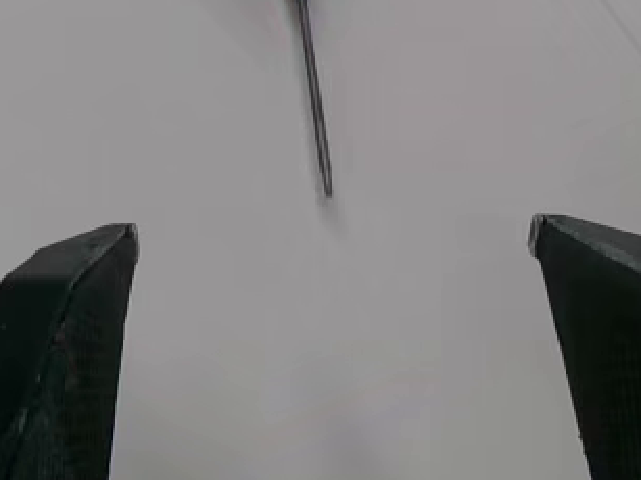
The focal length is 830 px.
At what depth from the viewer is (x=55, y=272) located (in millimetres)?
77

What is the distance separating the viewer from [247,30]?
0.900ft

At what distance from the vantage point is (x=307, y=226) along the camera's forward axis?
249mm

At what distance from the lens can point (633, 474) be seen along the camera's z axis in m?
0.081

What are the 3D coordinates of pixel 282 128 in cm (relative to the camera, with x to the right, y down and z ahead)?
(-1.2, -3.5, 26.3)

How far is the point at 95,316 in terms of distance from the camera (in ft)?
0.264

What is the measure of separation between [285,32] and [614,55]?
144 mm

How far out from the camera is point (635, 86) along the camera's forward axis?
0.337m

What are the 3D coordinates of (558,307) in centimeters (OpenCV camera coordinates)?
(2.8, 0.8, 10.1)

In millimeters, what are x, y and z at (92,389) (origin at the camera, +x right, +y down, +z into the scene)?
(-22, 14, 79)

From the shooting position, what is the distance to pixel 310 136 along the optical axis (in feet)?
0.868

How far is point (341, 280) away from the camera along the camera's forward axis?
242 mm

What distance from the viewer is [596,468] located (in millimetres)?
91
